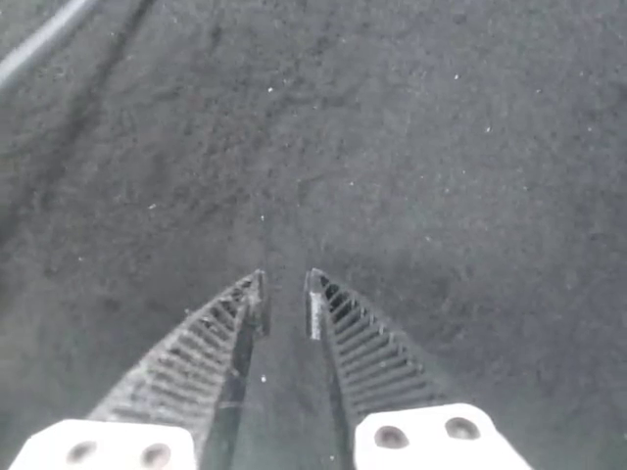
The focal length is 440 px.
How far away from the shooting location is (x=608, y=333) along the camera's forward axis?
13.8 cm

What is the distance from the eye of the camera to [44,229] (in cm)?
14.8

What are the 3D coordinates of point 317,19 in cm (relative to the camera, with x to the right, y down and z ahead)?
(0.3, -6.7, 14.4)

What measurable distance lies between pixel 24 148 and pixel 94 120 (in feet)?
0.08

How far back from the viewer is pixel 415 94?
0.467 feet

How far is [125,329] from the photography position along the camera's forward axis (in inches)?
5.76

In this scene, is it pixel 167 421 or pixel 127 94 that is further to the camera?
pixel 127 94

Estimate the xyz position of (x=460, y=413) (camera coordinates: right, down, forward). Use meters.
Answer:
(0.027, 0.032, 0.078)

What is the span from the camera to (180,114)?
5.73 inches

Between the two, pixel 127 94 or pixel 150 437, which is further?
pixel 127 94

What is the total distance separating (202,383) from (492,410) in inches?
3.85

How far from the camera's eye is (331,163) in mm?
143

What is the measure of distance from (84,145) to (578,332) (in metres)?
0.17

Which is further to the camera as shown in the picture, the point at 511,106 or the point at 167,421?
the point at 511,106

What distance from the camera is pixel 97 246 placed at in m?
0.15

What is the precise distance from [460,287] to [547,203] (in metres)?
0.04

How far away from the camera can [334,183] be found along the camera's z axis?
5.64 inches

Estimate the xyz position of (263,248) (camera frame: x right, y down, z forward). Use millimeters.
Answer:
(-15, 6, 144)

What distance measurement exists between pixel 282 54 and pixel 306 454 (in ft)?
0.42

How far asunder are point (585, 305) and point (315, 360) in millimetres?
86

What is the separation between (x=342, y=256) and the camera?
0.14 meters
